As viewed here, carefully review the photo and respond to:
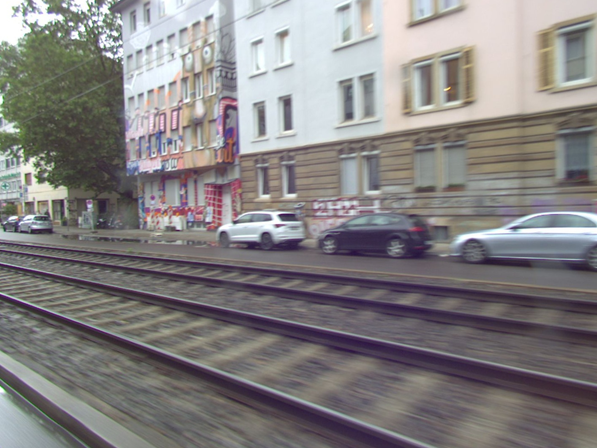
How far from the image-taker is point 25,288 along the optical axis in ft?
30.2

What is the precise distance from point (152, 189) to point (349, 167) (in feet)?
67.2

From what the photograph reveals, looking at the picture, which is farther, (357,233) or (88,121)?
(88,121)

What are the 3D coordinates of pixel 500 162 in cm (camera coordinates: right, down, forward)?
(704, -208, 1471)

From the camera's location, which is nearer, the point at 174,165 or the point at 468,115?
the point at 468,115

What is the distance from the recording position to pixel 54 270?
11718 mm

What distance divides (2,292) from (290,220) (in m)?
10.3

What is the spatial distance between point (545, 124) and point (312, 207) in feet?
33.2

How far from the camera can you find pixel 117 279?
9570mm

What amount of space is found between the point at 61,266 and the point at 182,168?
56.8 feet

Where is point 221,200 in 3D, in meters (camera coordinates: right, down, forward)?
(-5.37, -1.63, 29.35)

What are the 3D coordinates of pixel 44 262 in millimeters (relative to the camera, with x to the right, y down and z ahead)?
(-8411, 1222, 13975)

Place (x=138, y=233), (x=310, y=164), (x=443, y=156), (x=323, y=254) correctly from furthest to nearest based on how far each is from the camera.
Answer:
(x=138, y=233) → (x=310, y=164) → (x=443, y=156) → (x=323, y=254)

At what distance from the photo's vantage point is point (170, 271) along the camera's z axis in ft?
35.7

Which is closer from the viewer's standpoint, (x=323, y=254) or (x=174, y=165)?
(x=323, y=254)

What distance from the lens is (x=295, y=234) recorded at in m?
17.2

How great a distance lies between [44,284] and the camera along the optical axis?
31.4 ft

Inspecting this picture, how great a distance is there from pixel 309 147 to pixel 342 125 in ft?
6.86

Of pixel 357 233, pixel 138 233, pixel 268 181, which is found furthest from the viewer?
pixel 138 233

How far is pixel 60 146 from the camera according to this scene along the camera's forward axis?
33.5 meters

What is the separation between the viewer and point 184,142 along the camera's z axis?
29.1 m

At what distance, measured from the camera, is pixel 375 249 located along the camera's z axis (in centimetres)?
1382

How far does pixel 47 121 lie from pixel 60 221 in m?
15.4
